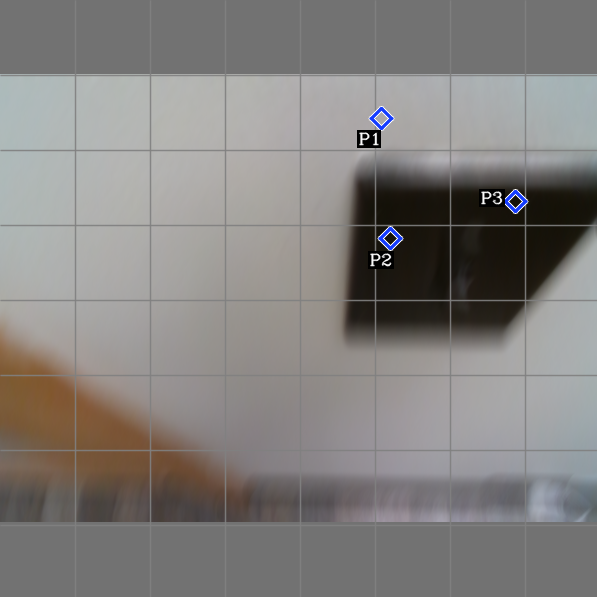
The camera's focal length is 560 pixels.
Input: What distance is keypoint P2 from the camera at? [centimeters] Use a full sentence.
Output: The image puts keypoint P2 at a depth of 20.4 cm.
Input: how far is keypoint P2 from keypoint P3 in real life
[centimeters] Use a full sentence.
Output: In the real scene, keypoint P3 and keypoint P2 are separated by 4.3 cm, point to point.
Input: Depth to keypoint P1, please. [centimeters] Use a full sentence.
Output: Relative to the camera, keypoint P1 sits at a depth of 16.5 cm.
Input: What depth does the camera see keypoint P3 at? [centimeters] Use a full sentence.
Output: Keypoint P3 sits 18.5 cm from the camera.
